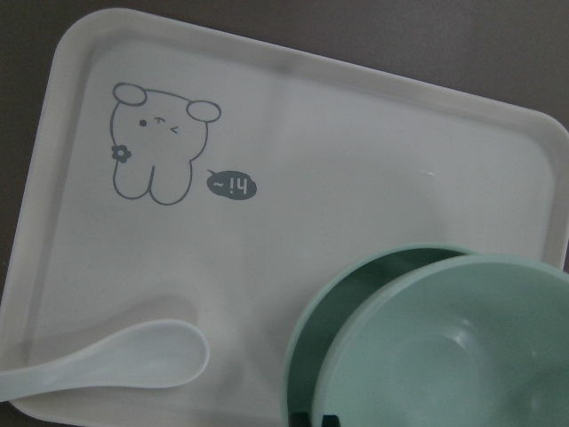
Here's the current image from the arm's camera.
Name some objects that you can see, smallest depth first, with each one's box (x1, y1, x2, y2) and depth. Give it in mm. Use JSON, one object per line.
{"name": "white spoon", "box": [0, 319, 209, 401], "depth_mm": 219}
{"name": "white tray", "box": [0, 10, 569, 427], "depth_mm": 234}

